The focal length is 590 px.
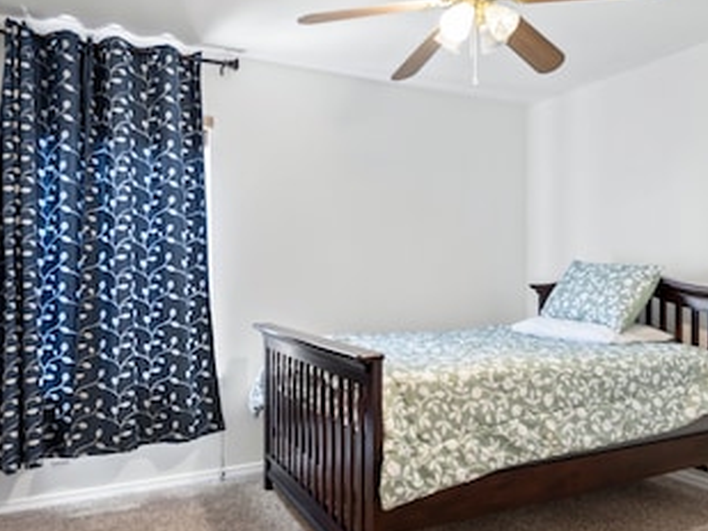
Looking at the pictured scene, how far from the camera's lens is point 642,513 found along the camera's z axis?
2.67 meters

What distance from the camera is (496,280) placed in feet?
13.4

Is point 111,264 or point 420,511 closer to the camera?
point 420,511

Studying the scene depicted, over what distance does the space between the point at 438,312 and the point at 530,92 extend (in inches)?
63.1

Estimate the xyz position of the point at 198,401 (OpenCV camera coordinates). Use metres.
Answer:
(-0.79, 0.70, 3.09)

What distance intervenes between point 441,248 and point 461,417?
1.93 m

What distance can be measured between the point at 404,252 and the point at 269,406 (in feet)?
4.38

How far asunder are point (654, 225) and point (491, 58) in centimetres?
133

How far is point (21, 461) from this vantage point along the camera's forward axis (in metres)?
2.73

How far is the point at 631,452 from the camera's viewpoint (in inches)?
96.6

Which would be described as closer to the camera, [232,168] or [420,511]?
[420,511]

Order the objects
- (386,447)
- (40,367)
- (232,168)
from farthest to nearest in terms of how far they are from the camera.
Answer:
(232,168), (40,367), (386,447)

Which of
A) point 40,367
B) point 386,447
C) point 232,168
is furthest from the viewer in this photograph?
point 232,168

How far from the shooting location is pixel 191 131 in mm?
3163

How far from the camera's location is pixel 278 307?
3422mm

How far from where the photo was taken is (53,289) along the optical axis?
2875 millimetres

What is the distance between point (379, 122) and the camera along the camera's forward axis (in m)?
3.72

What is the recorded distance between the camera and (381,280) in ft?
12.2

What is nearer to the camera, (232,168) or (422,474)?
(422,474)

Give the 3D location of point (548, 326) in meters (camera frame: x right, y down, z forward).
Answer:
(1.05, 0.33, 3.11)

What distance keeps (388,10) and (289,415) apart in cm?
176

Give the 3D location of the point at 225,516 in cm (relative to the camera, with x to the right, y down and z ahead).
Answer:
(-58, 115, 274)

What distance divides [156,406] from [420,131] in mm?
2273
